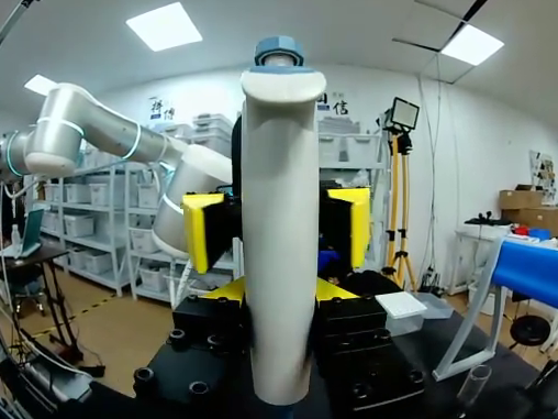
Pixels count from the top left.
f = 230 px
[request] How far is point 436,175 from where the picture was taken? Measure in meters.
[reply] 2.20 meters.
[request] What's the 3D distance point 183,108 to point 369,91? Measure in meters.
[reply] 2.16 meters.
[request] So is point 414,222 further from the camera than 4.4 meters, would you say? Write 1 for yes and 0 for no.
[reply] 0
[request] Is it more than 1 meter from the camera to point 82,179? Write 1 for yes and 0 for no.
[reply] 1
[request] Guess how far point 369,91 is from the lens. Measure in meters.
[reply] 2.22 meters.
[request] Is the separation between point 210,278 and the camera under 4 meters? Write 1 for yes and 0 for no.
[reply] 1
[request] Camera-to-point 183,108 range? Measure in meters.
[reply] 2.39 meters.
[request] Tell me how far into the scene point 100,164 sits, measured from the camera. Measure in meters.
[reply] 1.96 meters.
